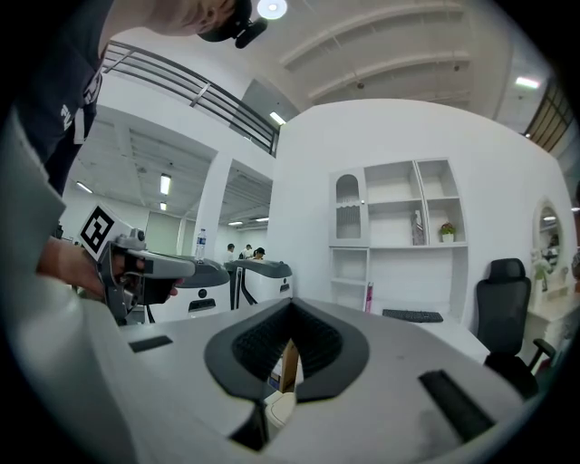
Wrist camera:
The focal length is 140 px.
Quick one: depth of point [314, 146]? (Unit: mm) 1855mm
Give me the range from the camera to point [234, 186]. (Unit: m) 3.181m
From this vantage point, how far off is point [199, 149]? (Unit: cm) 150.9cm
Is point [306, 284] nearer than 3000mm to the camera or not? yes
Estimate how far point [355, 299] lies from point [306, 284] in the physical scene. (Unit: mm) 581mm
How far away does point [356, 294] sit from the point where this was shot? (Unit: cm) 110.2cm
